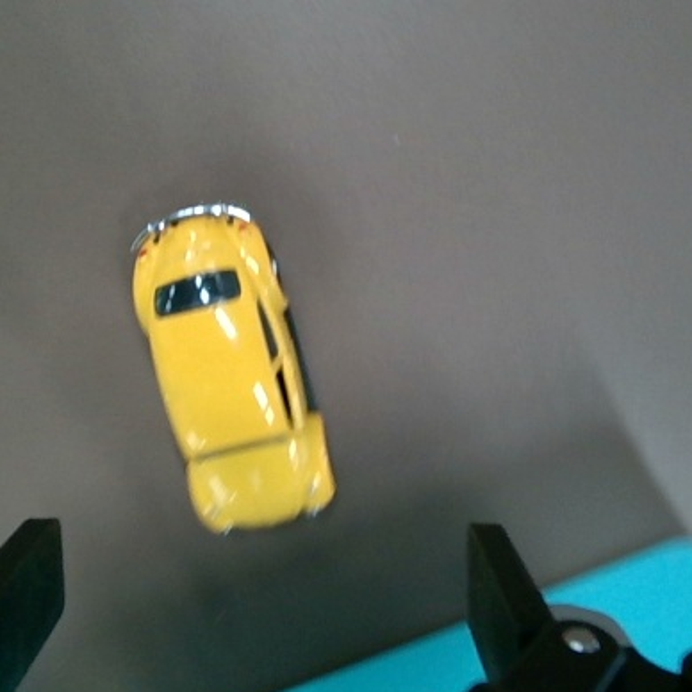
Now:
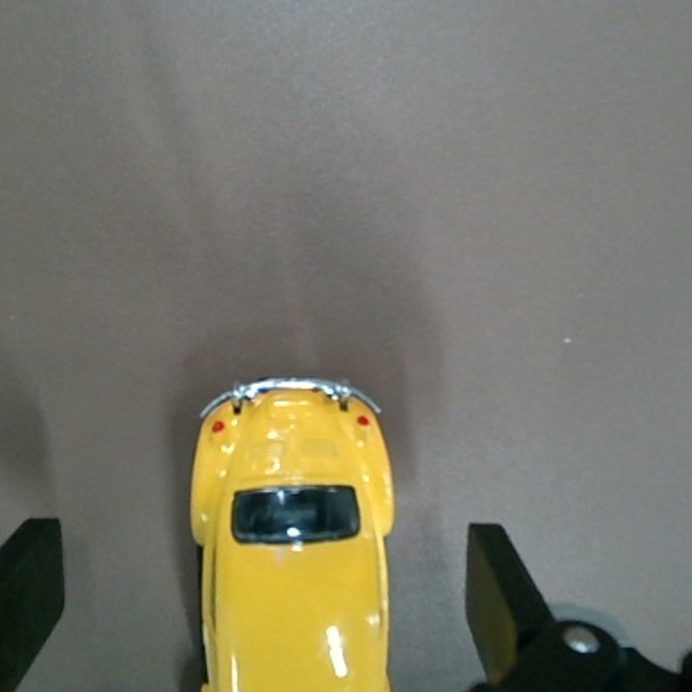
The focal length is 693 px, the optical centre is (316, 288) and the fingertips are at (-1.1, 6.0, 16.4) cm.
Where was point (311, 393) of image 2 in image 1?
[205, 217]
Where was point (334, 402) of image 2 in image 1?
[222, 219]
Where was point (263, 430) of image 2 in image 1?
[172, 247]
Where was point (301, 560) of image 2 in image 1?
[196, 322]
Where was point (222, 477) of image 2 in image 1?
[148, 284]
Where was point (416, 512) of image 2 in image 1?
[305, 297]
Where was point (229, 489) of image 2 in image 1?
[152, 289]
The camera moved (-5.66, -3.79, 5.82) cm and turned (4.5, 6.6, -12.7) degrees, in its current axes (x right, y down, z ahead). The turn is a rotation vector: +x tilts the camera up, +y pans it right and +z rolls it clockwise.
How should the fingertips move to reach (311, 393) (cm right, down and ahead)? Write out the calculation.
Same point in image 1: (205, 217)
Lens distortion: small
Corrected for the turn = (205, 217) rotated by (-4.5, -6.6, 12.7) degrees = (136, 238)
Disparity in x = 136 - 311 = -175 px
Pixels from centre = 136 - 316 = -180 px
Depth = (focal length · move right - pixels from centre · move ahead) / disparity = (693 · (-5.66) - (-180) · 5.82) / (-175) = (-3922.38 - (-1047.6)) / (-175) = -2874.78 / (-175) = 16.4 cm
Right of the camera = (x - centre x) · depth / focal length = (311 - 316) · 16.4 / 693 = -0.1 cm
Down from the camera = (y - centre y) · depth / focal length = (393 - 288) · 16.4 / 693 = 2.5 cm
Offset = (right, down, depth) - fingertips = (-0.1, 2.5, 16.4) - (-1.1, 6.0, 16.4) = (1.0, -3.5, 0.0) cm
Between the fingers? no
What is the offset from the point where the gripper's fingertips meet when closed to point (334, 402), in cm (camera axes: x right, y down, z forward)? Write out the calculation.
Same point in image 1: (222, 219)
Lens distortion: small
Corrected for the turn = (222, 219) rotated by (-4.5, -6.6, 12.7) degrees = (152, 244)
Disparity in x = 152 - 334 = -182 px
Pixels from centre = 152 - 316 = -164 px
Depth = (focal length · move right - pixels from centre · move ahead) / disparity = (693 · (-5.66) - (-164) · 5.82) / (-182) = (-3922.38 - (-954.48)) / (-182) = -2967.9 / (-182) = 16.3 cm
Right of the camera = (x - centre x) · depth / focal length = (334 - 316) · 16.3 / 693 = 0.4 cm
Down from the camera = (y - centre y) · depth / focal length = (402 - 288) · 16.3 / 693 = 2.7 cm
Offset = (right, down, depth) - fingertips = (0.4, 2.7, 16.3) - (-1.1, 6.0, 16.4) = (1.5, -3.3, -0.1) cm
Between the fingers? no
